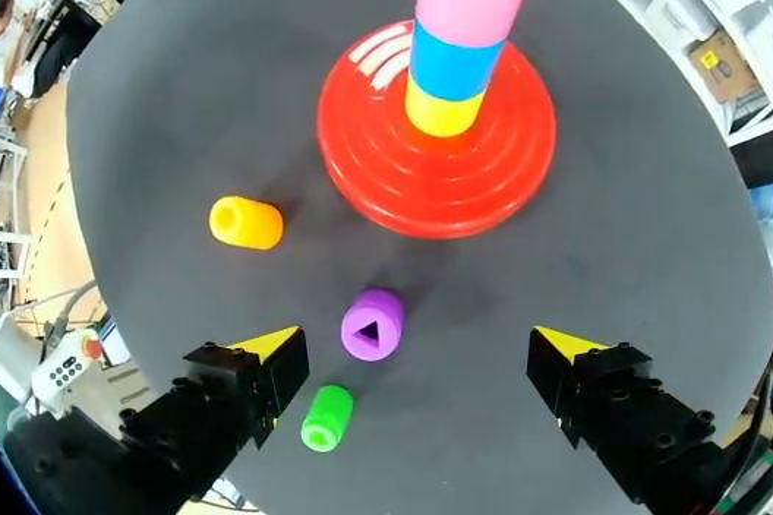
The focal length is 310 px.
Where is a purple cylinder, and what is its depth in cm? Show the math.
Pixel: (374, 322)
Opposite edges: (343, 320), (401, 330)
Size in pixels = sqrt((401 - 343)^2 + (330 - 320)^2) = 59 px
Real size ≈ 3.0 cm
Depth = focal length * real size / size in pixels = 310 * 3.0 / 59 = 15.8 cm
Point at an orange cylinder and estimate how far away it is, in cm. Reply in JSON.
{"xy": [246, 223], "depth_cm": 15.7}
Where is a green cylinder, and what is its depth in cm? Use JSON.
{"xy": [331, 410], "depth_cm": 16.3}
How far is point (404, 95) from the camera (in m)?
0.191
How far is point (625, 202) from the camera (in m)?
0.216
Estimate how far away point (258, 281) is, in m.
0.197
